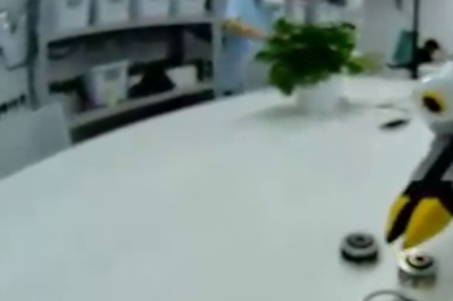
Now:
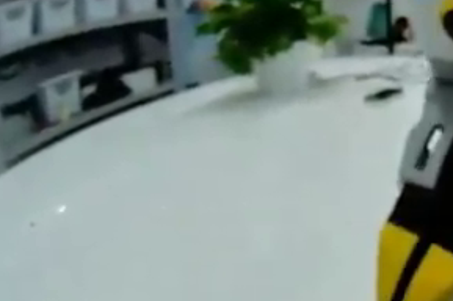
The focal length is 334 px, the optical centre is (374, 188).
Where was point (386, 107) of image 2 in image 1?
[395, 135]
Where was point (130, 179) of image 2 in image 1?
[215, 166]
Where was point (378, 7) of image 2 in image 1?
[406, 34]
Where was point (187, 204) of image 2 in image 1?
[262, 185]
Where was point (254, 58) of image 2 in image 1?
[297, 84]
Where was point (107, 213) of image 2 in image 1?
[206, 185]
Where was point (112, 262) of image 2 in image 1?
[221, 210]
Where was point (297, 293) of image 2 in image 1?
[326, 227]
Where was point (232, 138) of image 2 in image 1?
[284, 147]
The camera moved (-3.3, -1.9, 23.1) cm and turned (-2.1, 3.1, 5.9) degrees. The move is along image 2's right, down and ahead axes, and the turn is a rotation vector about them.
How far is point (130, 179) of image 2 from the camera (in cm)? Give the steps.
In image 1: (215, 166)
Lens distortion: too large to triangulate
Depth ~ 34.0 cm
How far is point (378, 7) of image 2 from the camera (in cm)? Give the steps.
In image 1: (406, 34)
Lens distortion: too large to triangulate
Depth ~ 188.6 cm
